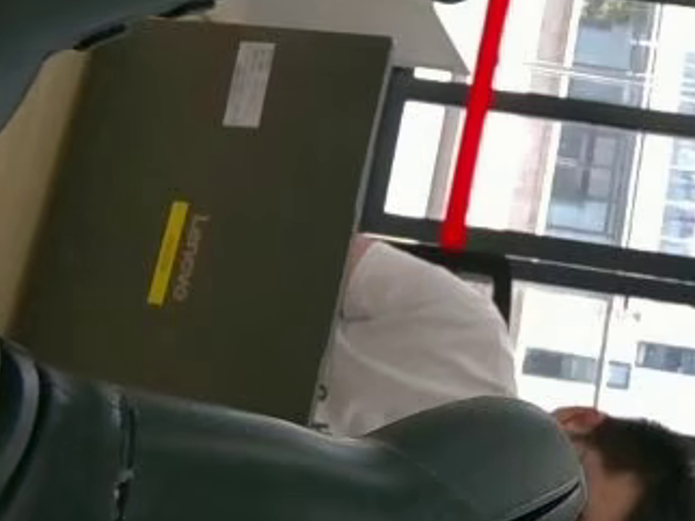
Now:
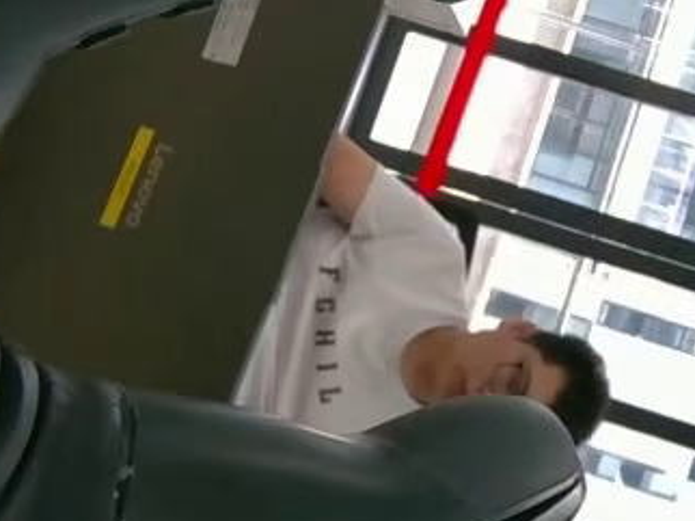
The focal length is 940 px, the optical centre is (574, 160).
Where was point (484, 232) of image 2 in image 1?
[515, 285]
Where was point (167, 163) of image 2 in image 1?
[205, 232]
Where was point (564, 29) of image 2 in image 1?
[557, 75]
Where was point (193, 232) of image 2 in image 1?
[239, 296]
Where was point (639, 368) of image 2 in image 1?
[685, 404]
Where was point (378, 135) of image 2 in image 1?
[392, 207]
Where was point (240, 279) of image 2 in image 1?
[293, 335]
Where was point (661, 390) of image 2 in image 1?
out of view
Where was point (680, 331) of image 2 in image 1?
out of view
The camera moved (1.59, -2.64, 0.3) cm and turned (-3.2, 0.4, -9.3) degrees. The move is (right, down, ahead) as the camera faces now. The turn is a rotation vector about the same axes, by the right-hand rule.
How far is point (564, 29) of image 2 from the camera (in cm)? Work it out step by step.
In image 1: (557, 75)
Lens distortion: small
With the camera's turn undone = (557, 75) rotated by (3.2, -0.4, 9.3) degrees = (569, 20)
Disparity in y = 20 − 29 = -9 px, too small to triangulate
Depth ≈ 302.8 cm
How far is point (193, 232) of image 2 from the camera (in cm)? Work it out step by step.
In image 1: (239, 296)
Lens distortion: small
With the camera's turn undone = (239, 296) rotated by (3.2, -0.4, 9.3) degrees = (220, 187)
Disparity in y = 187 − 232 = -45 px
Pixels from centre = 187 − 160 = 27 px
Depth = (focal length × move down − pixels from centre × move ahead) / disparity = (940 × (-2.64) − 27 × 0.3) / (-45) = (-2481.6 − 8.1) / (-45) = -2489.7 / (-45) = 55.3 cm
